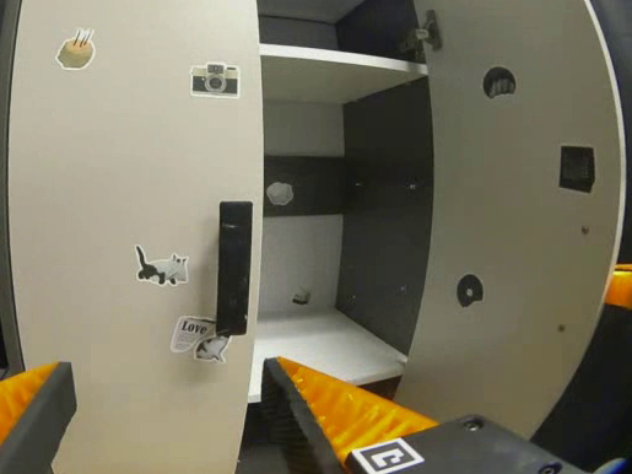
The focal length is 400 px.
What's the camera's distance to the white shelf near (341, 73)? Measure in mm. 488 mm
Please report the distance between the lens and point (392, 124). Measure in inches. 23.2 in
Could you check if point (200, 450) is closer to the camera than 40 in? Yes
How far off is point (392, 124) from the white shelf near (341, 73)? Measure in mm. 138 mm
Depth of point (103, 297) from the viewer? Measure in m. 0.339 m
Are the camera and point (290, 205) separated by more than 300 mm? Yes
